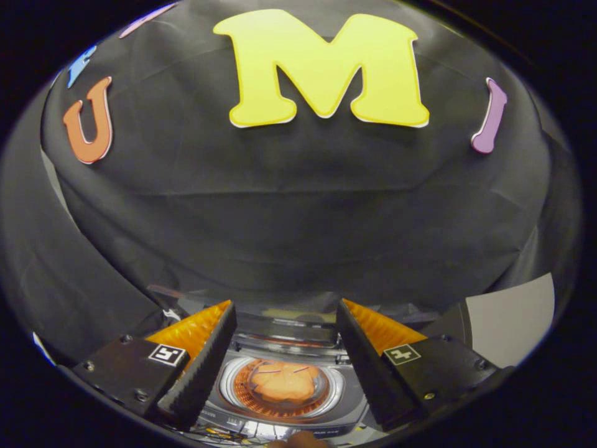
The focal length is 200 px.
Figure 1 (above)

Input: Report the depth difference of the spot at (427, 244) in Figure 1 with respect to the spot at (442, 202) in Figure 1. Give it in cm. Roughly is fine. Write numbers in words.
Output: ten centimetres
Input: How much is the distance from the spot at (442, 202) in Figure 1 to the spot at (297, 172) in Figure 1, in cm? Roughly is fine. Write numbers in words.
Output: thirty-eight centimetres
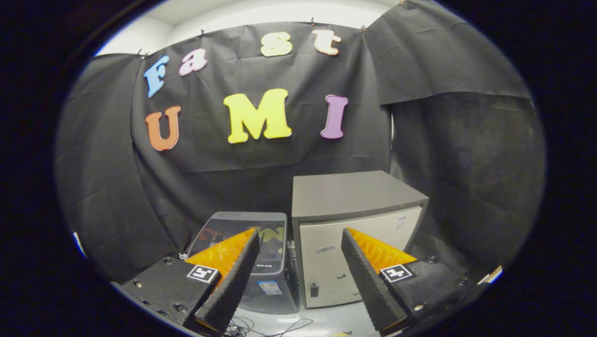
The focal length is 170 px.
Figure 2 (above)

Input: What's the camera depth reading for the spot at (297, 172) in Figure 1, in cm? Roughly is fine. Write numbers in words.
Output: thirty-nine centimetres
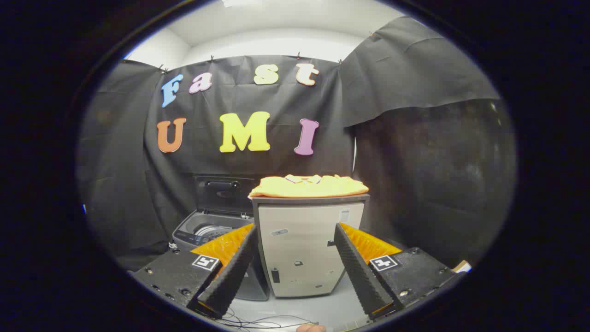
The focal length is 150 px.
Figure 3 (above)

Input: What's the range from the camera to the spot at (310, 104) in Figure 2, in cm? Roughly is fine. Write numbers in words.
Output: forty-two centimetres
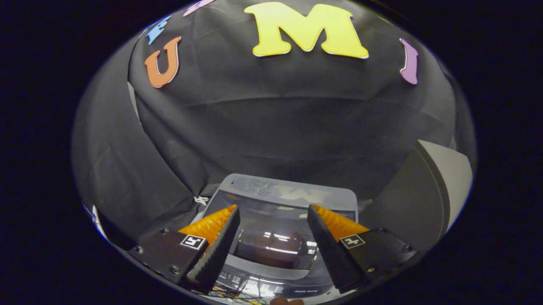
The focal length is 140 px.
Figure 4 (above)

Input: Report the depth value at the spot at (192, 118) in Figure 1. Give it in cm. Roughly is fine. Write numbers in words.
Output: twenty-nine centimetres
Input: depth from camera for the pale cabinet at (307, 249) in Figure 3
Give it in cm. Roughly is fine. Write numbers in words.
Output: fifty centimetres
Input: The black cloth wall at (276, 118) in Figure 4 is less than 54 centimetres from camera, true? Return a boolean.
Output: true
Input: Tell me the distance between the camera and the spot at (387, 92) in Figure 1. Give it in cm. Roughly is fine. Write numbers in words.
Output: twenty-four centimetres
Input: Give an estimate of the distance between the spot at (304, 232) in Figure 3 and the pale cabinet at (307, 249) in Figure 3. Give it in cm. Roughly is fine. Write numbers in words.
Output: eleven centimetres
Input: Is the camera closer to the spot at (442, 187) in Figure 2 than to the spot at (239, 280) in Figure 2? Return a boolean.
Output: false
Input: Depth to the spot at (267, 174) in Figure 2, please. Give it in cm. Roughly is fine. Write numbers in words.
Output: forty-seven centimetres
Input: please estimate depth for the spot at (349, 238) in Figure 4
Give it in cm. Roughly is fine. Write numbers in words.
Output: seven centimetres
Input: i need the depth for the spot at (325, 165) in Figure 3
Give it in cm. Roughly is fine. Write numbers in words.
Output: one hundred seven centimetres
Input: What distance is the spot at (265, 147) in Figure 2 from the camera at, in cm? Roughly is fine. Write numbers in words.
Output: forty-four centimetres
